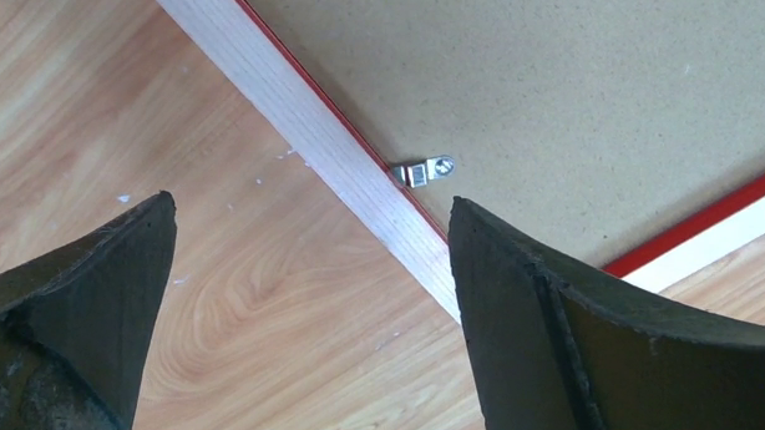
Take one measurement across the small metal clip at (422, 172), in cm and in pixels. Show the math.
True size ≈ 2.1 cm
Endpoints: (395, 179), (453, 165)
Size in pixels = √((453 - 395)² + (179 - 165)²) = 60 px
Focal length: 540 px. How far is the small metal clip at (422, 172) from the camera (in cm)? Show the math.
Distance from the camera = focal length · true size / size in pixels = 540 · 2.1 / 60 = 18.9 cm
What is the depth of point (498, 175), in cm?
18.6
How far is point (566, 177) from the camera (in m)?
0.187
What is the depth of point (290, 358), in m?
0.225
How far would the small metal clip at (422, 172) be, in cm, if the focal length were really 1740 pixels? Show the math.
Distance from the camera = focal length · true size / size in pixels = 1740 · 2.1 / 60 = 60.9 cm
